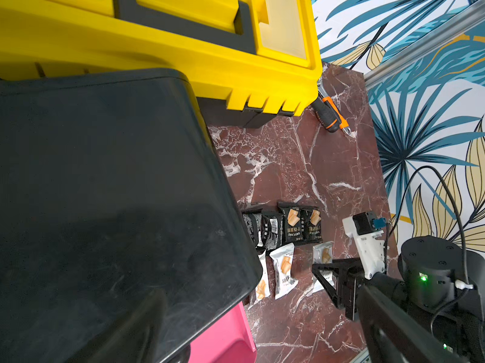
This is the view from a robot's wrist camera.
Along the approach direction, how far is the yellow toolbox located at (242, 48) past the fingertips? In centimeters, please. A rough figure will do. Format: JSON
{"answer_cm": 19}
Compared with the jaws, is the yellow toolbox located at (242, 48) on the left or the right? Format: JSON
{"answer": "left"}
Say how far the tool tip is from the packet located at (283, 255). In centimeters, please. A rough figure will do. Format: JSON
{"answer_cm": 30}
